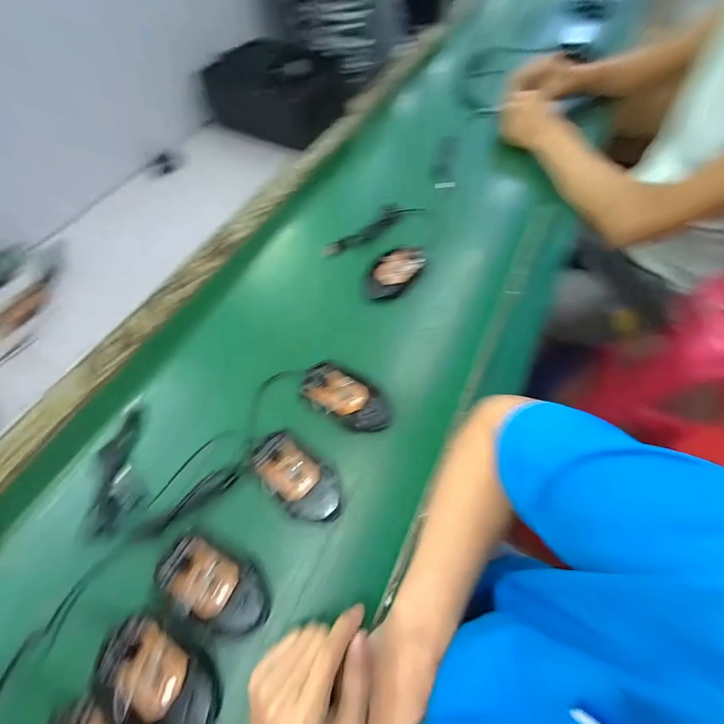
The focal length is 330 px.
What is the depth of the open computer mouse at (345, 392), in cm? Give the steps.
Endpoints: (306, 371), (389, 425)
Actual size ~ 11.9 cm
Size in the image = sqrt((389 - 306)**2 + (425 - 371)**2) = 99 px
Distance = focal length * actual size / size in the image = 330 * 11.9 / 99 = 39.7 cm
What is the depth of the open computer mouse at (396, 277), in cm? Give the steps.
Endpoints: (419, 249), (371, 301)
Actual size ~ 10.5 cm
Size in the image = sqrt((419 - 371)**2 + (301 - 249)**2) = 71 px
Distance = focal length * actual size / size in the image = 330 * 10.5 / 71 = 48.8 cm
